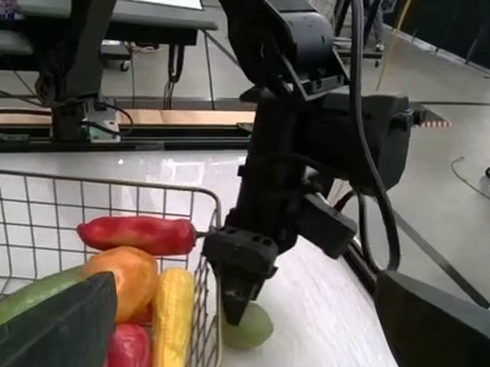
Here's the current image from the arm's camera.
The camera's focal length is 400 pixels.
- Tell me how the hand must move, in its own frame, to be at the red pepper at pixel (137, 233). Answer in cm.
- Left: 7.7cm / down: 8.1cm / forward: 24.2cm
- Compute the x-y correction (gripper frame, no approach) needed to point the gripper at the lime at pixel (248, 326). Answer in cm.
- Right: 2.7cm / down: 18.5cm
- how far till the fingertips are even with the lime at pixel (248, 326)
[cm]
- 24.6cm
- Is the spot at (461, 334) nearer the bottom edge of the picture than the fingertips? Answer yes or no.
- Yes
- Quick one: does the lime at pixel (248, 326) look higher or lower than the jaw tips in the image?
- Lower
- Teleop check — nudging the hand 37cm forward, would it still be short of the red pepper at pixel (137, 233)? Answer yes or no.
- No
